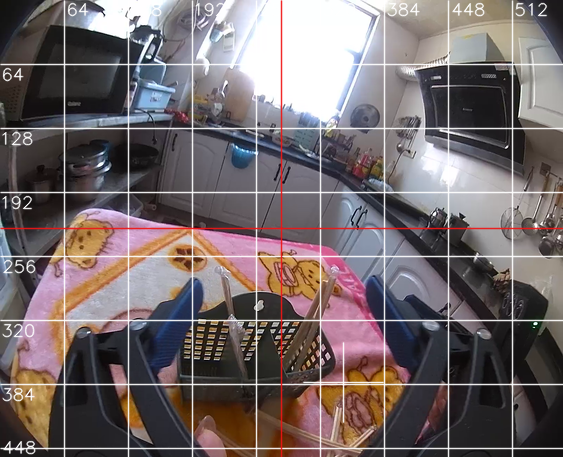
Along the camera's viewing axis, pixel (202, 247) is 50.8 centimetres out.
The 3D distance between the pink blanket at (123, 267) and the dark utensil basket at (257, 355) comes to 30.9 centimetres.
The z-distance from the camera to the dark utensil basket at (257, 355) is 25.0 centimetres.
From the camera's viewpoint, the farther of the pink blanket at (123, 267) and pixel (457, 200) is pixel (457, 200).
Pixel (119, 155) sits 99.8 centimetres from the camera.
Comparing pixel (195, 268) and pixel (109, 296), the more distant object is pixel (195, 268).
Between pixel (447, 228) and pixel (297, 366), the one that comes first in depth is pixel (297, 366).
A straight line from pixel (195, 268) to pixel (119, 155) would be 109.9 centimetres long.
